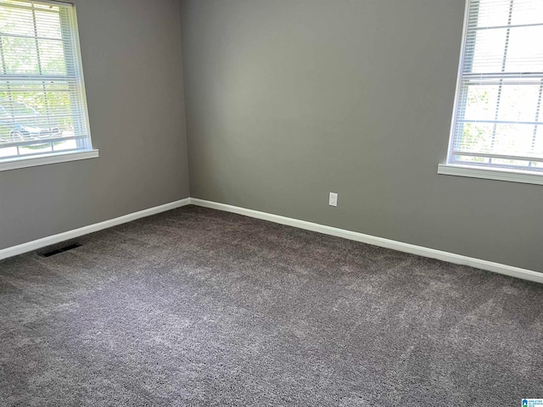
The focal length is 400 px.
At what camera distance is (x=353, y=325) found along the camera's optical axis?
2479 mm

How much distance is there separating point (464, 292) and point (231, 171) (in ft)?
8.88

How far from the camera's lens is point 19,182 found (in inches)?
135

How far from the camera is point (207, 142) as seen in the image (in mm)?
4719

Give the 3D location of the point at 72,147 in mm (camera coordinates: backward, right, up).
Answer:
(-3848, -1893, 537)

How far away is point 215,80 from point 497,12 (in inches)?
107

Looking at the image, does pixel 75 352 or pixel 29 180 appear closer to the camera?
pixel 75 352

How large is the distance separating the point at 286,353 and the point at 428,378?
2.39ft

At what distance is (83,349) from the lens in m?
2.23

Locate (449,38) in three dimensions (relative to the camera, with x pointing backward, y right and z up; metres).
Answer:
(-3.04, 1.34, 1.24)

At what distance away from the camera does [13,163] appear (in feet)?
11.1

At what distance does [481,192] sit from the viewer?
124 inches

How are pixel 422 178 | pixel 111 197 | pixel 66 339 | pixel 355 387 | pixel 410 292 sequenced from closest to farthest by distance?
pixel 355 387 → pixel 66 339 → pixel 410 292 → pixel 422 178 → pixel 111 197

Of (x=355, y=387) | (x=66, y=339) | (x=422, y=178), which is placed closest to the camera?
(x=355, y=387)

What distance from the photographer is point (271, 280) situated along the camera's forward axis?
306 centimetres

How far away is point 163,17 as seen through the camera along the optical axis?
436 centimetres

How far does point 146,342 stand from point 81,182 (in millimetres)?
2185

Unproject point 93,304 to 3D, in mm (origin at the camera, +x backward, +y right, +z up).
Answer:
(-2707, -1190, -679)

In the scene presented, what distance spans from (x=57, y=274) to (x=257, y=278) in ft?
5.12

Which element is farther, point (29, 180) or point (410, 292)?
point (29, 180)

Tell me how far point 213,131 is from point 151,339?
281cm

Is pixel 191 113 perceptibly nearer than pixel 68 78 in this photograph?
No

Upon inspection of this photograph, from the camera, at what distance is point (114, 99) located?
4.05 metres
